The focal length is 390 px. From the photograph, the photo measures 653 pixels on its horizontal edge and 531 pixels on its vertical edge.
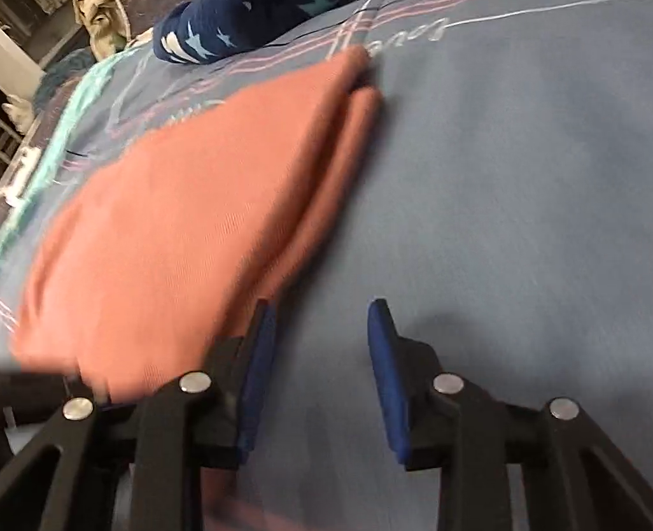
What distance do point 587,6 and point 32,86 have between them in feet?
11.335

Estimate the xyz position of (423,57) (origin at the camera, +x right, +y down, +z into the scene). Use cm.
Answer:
(5.9, -12.2, 20.5)

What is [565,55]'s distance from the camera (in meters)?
0.146

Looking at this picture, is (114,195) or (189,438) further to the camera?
(114,195)

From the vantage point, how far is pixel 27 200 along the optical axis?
2.206 feet

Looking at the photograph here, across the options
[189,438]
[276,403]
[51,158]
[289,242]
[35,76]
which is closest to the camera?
[189,438]

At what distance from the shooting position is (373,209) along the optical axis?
0.176 m

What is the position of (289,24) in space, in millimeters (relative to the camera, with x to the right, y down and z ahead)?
(-37, -242, 343)

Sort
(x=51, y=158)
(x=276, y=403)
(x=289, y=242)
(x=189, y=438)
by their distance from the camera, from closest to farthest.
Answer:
(x=189, y=438) → (x=276, y=403) → (x=289, y=242) → (x=51, y=158)

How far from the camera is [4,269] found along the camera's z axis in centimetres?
57.8

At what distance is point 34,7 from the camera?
2.594 m

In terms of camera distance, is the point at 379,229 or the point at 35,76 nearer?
the point at 379,229

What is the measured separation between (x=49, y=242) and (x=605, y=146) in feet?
1.649

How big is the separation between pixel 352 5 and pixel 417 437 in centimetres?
37.4

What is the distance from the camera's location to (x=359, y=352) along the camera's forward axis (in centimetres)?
14.7

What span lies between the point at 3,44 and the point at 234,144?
3264 mm

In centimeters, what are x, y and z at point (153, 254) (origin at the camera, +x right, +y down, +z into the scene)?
(-12.2, -0.5, 26.0)

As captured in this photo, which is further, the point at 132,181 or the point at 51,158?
the point at 51,158

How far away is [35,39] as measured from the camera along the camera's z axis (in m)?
2.559

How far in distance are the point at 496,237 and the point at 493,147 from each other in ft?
0.144

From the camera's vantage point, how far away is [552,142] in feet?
0.440

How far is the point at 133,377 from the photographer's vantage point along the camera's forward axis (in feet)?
0.671

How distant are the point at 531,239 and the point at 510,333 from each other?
0.115 ft
